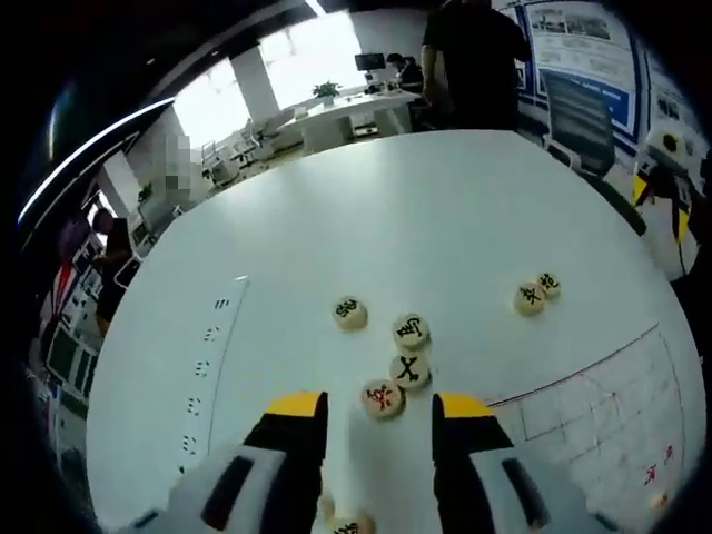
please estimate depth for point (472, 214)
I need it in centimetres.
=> 25.2
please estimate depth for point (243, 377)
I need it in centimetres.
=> 17.8
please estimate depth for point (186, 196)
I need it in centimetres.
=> 236.4
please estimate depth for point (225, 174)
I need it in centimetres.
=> 310.8
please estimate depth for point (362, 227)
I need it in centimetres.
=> 27.4
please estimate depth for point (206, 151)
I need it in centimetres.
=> 269.9
